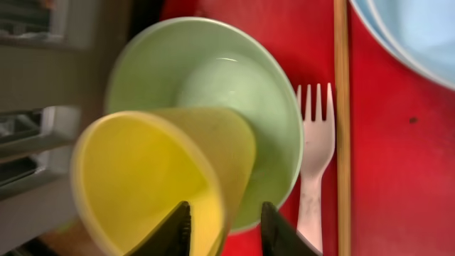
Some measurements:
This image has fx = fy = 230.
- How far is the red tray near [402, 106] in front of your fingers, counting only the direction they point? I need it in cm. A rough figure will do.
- 5cm.
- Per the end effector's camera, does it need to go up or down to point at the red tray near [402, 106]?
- Up.
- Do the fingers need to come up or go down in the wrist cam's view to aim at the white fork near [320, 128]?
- Up.
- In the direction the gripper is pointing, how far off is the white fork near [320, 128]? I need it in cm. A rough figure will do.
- 6cm.
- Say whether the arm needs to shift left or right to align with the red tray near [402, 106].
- Right.
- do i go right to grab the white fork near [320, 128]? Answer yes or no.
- Yes.
